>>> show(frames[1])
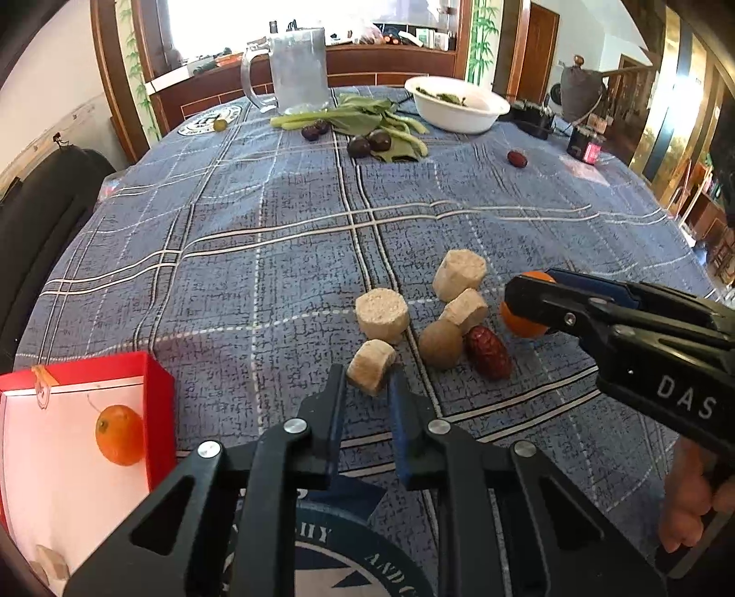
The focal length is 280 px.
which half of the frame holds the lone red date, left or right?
right

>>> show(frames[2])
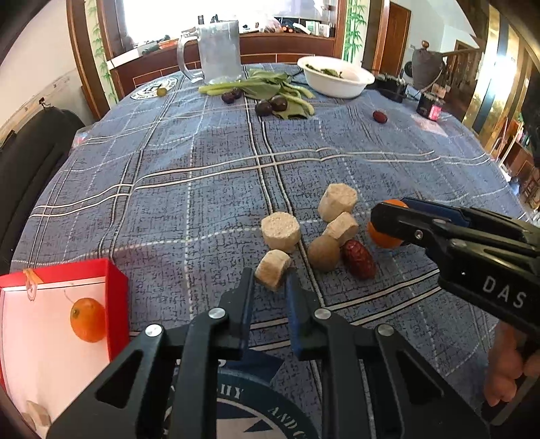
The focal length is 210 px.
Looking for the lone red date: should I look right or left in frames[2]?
right

